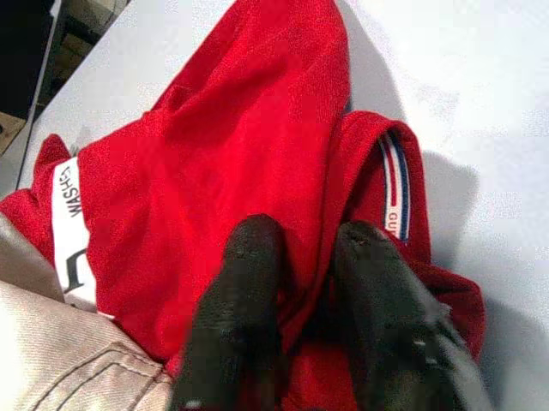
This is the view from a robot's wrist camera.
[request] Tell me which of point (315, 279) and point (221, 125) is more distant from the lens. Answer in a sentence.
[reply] Comparing point (315, 279) with point (221, 125), the object at greater depth is point (221, 125).
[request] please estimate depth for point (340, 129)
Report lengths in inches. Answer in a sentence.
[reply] Point (340, 129) has a depth from the camera of 4.2 inches.
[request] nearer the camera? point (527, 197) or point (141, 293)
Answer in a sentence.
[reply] Weighing point (527, 197) against point (141, 293) for camera distance, the nearer is point (527, 197).
